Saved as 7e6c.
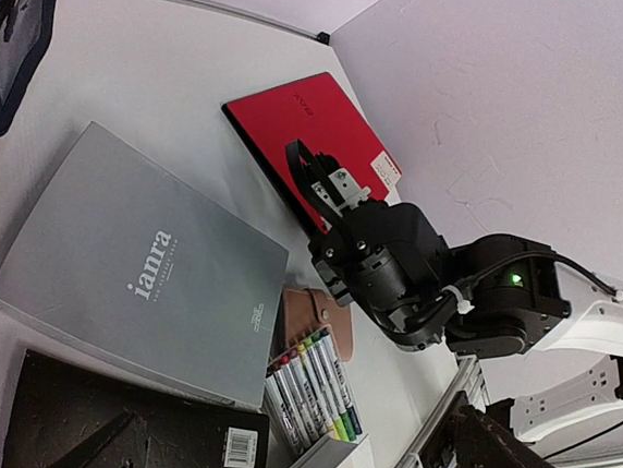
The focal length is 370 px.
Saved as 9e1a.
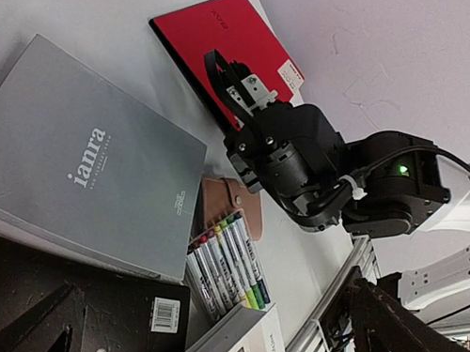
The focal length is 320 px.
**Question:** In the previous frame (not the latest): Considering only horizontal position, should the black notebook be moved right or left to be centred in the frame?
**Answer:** right

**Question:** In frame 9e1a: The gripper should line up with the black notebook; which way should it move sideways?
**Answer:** left

